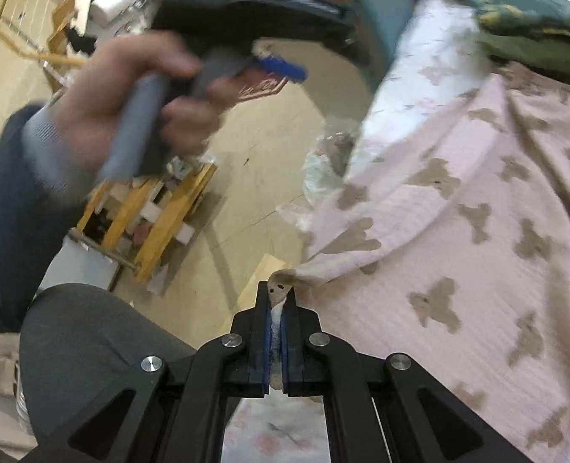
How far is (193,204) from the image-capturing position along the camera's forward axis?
4.707 feet

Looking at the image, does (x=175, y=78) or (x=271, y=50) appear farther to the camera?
(x=271, y=50)

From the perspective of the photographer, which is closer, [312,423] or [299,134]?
[312,423]

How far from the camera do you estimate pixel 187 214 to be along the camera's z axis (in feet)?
4.67

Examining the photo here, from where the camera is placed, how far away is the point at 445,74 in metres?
0.28

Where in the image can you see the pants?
(477, 212)

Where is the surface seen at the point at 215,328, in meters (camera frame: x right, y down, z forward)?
(-0.267, 0.379, 0.946)

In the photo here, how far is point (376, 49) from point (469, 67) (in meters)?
0.16

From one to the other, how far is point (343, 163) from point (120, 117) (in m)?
0.69

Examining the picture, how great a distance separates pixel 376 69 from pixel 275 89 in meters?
1.54

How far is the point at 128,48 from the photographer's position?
9.6cm

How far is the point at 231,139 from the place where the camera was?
1.65 metres

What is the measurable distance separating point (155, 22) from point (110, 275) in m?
2.07

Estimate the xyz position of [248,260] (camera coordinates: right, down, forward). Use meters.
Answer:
(-0.141, 0.112, 1.011)

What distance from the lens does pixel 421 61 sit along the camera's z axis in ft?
1.03

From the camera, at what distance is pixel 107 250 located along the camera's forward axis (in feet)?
3.92

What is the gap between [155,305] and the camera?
48.57 inches
